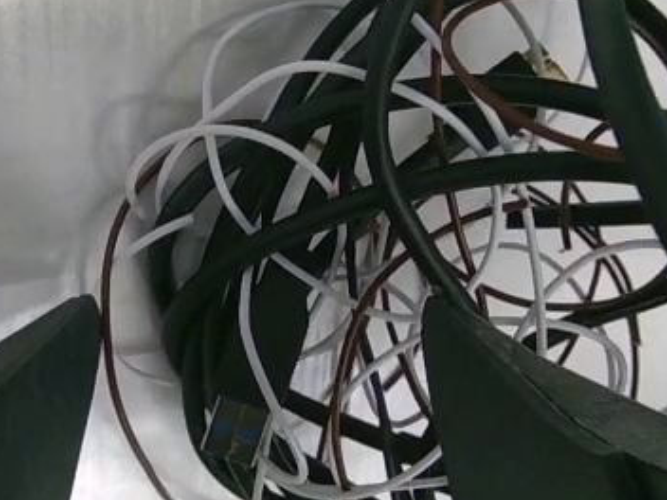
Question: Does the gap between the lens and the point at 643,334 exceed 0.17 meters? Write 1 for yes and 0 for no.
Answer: 1

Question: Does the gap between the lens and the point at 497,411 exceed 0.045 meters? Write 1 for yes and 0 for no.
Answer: 1

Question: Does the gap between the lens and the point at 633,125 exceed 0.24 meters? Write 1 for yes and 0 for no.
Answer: 0

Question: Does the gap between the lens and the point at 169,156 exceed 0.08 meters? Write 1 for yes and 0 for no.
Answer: 1

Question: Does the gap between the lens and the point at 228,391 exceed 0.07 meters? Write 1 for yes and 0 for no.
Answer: 1

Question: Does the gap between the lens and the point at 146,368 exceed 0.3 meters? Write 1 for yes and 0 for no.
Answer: 0

